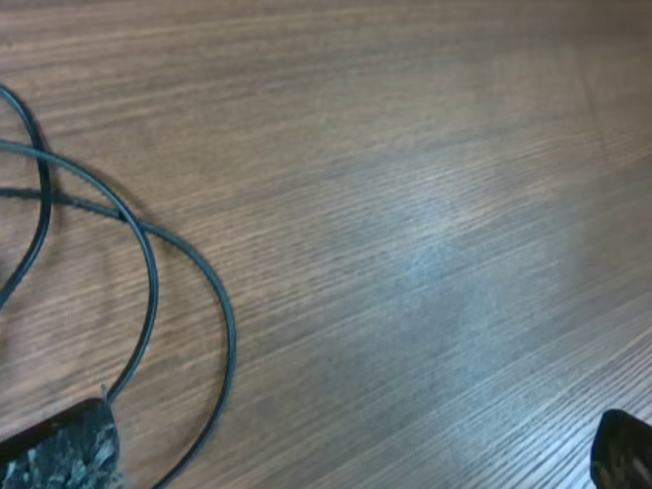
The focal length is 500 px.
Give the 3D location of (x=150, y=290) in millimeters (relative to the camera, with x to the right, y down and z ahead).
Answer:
(-71, 19, 209)

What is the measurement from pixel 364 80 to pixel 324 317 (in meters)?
0.130

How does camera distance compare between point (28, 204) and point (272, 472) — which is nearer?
point (28, 204)

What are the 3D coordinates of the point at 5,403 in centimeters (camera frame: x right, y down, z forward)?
(-11.7, 5.8, 18.9)

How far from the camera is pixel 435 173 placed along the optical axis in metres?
0.287

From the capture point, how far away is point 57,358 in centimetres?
19.8

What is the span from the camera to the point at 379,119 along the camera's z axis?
0.276 metres

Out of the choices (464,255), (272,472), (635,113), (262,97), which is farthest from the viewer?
(635,113)

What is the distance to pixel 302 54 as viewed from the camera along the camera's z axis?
26.2 centimetres

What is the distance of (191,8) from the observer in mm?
240

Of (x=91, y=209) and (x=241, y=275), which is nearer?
(x=91, y=209)

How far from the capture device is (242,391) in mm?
225

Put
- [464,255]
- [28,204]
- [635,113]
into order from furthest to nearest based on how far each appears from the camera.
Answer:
[635,113], [464,255], [28,204]

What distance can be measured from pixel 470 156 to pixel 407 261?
0.271 ft

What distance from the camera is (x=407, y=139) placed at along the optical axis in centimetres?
28.2

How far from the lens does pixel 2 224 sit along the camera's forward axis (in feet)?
0.645

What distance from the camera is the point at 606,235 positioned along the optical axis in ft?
1.134

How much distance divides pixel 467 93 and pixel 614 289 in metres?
0.176

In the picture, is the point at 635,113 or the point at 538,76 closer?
the point at 538,76

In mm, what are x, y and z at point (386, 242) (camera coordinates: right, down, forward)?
(33, -1, 267)

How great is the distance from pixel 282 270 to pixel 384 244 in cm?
5.9

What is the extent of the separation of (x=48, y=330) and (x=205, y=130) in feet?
0.348

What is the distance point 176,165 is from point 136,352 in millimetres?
82
